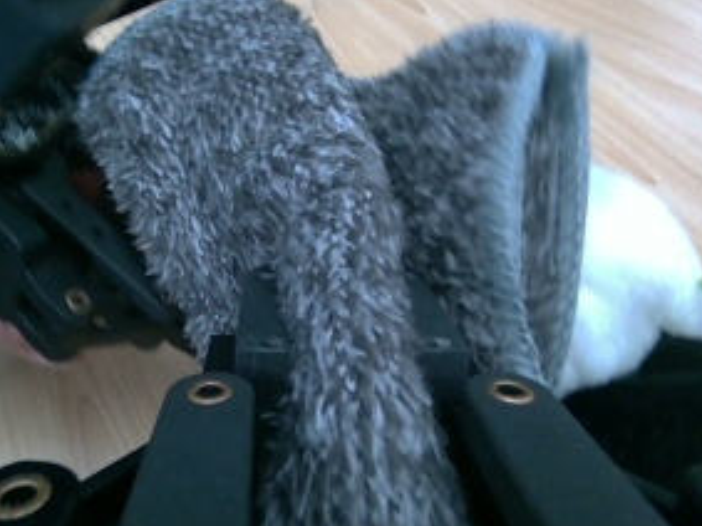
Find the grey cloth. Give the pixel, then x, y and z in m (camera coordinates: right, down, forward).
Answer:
(256, 137), at (-0.018, -0.023, 0.099)

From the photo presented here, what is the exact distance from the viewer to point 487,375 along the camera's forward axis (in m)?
0.078

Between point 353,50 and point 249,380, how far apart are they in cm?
30.4

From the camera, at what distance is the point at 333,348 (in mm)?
75

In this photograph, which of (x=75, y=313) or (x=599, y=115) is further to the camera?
(x=599, y=115)

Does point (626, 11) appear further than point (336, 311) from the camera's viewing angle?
Yes

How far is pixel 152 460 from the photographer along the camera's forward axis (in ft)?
0.185

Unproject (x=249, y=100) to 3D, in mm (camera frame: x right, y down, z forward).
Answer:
(-20, -31, 103)

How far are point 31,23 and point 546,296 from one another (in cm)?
12.0

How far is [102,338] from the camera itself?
12.1cm

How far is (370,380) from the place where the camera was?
0.072 m

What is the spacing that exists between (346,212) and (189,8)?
0.203 ft

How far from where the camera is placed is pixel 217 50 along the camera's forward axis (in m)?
0.108

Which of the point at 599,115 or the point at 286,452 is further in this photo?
the point at 599,115

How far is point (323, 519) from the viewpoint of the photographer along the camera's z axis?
6.3 centimetres

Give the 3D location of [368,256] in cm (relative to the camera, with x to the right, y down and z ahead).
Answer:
(0.2, -0.1, 8.5)

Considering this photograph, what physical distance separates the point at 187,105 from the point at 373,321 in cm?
6.2

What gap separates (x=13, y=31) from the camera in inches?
4.08
